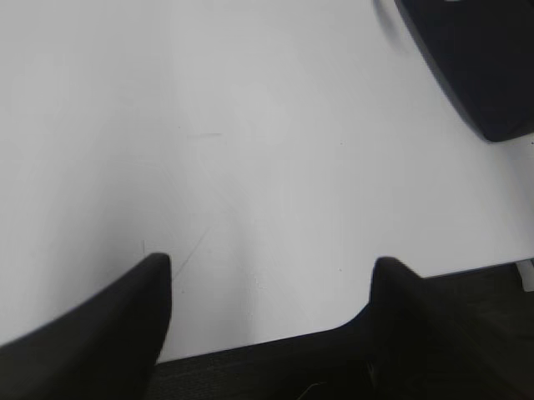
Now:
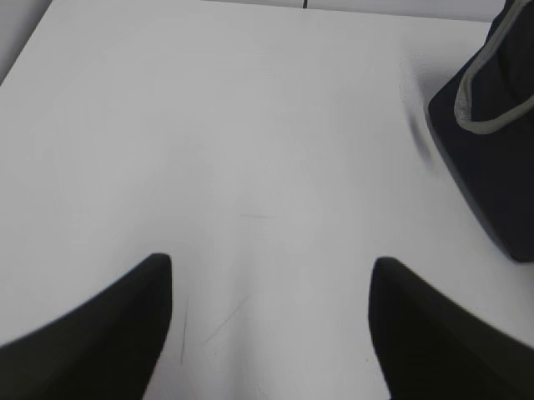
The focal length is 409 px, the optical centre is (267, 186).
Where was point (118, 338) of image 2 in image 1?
on the gripper
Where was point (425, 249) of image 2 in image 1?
[398, 145]
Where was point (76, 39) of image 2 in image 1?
out of view
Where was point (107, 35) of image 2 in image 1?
out of view
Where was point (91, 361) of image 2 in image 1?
on the gripper
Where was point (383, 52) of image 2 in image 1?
out of view
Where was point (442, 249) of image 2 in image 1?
[415, 142]
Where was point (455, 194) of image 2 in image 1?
[426, 76]
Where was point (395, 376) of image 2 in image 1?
on the gripper
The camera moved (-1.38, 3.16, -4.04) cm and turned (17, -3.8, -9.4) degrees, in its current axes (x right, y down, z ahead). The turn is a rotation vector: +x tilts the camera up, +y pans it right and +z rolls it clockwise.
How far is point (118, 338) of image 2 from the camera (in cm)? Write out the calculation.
Match in image 1: it moves with the camera, so can't triangulate
Estimated depth ≈ 8.0 cm
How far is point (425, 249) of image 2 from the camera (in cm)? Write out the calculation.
Match in image 1: (398, 145)
Lens distortion: small
Corrected for the turn = (398, 145) rotated by (-17, 3.8, 9.4) degrees = (427, 293)
Parallax in y = 293 − 249 = 44 px
Pixels from centre = 293 − 186 = 107 px
Depth = (focal length × move down − pixels from centre × move ahead) / parallax = (409 × 3.16 − 107 × (-4.04)) / 44 = (1292.44 − (-432.28)) / 44 = 1724.72 / 44 = 39.2 cm
